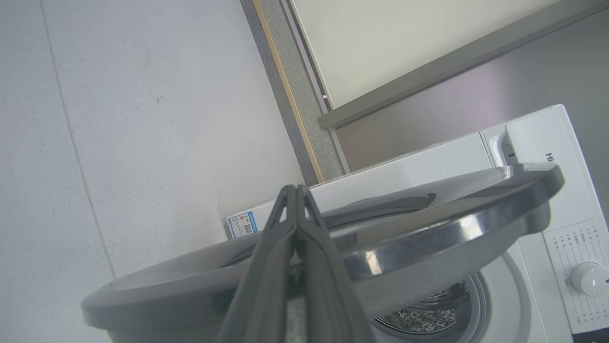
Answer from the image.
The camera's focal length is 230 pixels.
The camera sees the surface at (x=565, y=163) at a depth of 15 in.
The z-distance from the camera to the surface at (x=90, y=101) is 22 in.
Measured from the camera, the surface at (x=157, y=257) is 24 in away.
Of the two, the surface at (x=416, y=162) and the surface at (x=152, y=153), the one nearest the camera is the surface at (x=416, y=162).
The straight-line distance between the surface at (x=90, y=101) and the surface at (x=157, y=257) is 17 in.
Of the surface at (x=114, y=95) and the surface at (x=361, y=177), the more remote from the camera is the surface at (x=114, y=95).
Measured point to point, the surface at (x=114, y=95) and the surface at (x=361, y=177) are 27 in apart.
